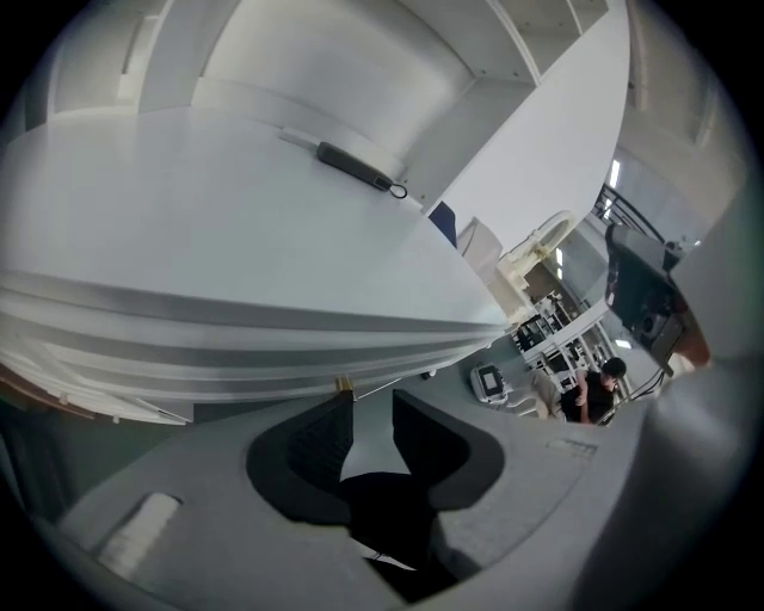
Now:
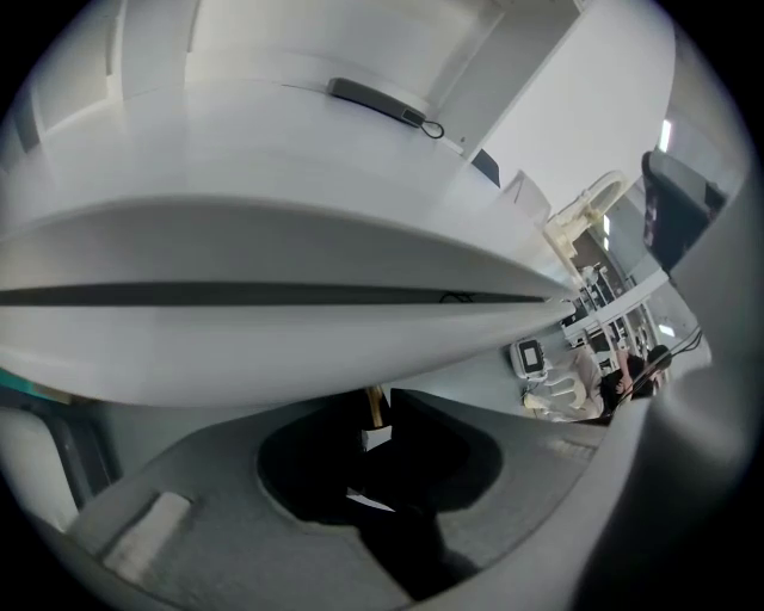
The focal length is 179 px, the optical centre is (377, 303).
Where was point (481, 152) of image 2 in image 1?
[440, 204]
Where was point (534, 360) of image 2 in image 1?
[493, 384]
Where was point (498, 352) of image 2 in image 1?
[459, 377]
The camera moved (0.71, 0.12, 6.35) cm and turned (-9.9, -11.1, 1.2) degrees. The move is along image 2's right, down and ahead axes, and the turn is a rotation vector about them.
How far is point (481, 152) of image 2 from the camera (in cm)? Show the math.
Same point in image 1: (440, 204)
Lens distortion: too large to triangulate
Estimated depth ≈ 49.7 cm
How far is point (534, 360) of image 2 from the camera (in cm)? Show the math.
Same point in image 1: (493, 384)
Lens distortion: too large to triangulate
Estimated depth ≈ 104.2 cm
